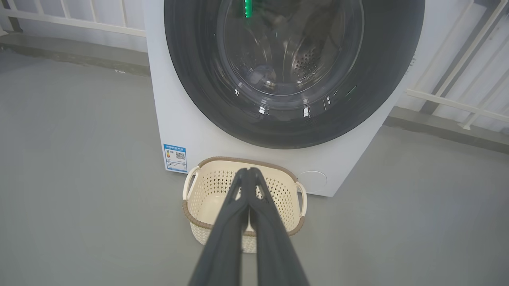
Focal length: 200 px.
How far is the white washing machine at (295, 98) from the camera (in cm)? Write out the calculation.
Physical size ≈ 58.3 cm
Edge pixels: (154, 98), (397, 98)
Apparent size = 397 - 154 = 243 px
Distance from the camera = focal length × physical size / apparent size = 200 × 58.3 / 243 = 48.0 cm
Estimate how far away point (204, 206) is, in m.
0.580
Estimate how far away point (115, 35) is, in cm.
113.0
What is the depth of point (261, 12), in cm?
38.6
